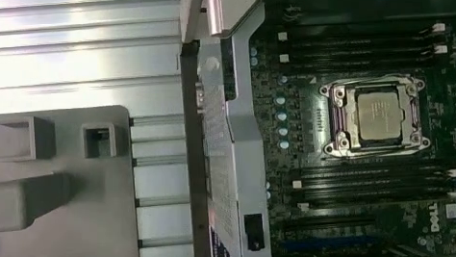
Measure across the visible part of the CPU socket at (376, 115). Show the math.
Actual span ≈ 8.5 cm
Endpoints: (331, 119), (419, 113)
Span in pixels = √((419 - 331)² + (119 - 113)²) = 88 px
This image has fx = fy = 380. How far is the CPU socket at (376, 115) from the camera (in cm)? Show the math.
Depth = focal length · actual span / span in pixels = 380 · 8.5 / 88 = 36.7 cm
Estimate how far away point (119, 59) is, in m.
0.377
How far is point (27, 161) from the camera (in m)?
0.364
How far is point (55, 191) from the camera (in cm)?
31.8
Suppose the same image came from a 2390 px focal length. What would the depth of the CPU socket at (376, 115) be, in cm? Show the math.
Depth = focal length · actual span / span in pixels = 2390 · 8.5 / 88 = 230.9 cm
